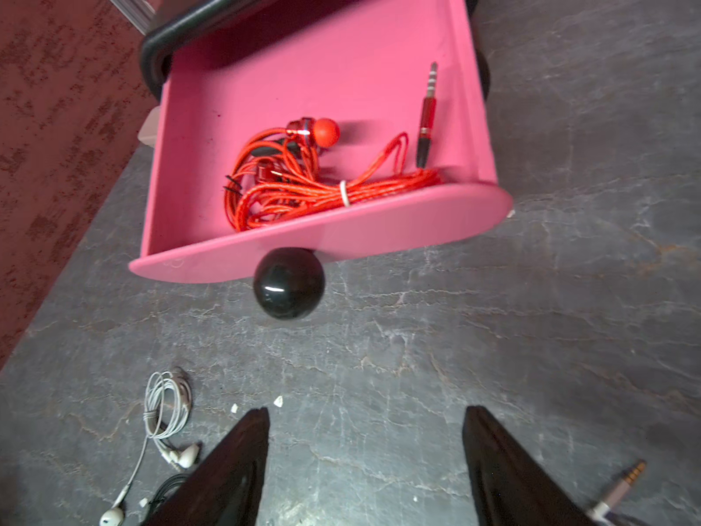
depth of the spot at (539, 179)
9.1 inches
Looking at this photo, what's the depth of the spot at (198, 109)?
7.7 inches
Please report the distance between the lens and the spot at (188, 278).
6.3 inches
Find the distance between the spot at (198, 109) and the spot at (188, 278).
4.2 inches
